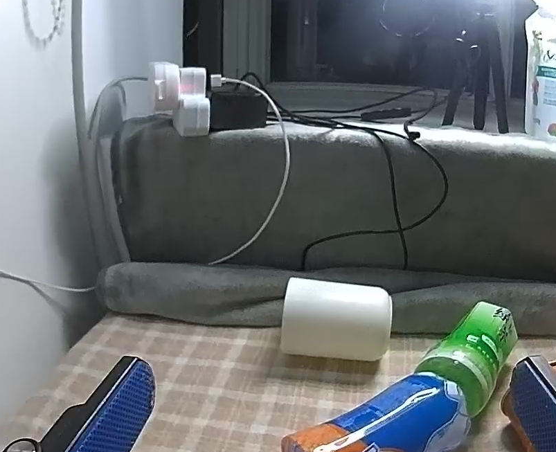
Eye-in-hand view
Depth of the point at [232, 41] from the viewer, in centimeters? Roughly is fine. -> 107 cm
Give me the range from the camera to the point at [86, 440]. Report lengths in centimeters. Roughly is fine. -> 7 cm
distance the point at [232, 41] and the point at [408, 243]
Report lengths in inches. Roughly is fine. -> 34 in
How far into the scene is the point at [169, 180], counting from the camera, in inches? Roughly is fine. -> 18 in
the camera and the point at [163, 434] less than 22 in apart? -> yes
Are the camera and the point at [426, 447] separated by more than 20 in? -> no
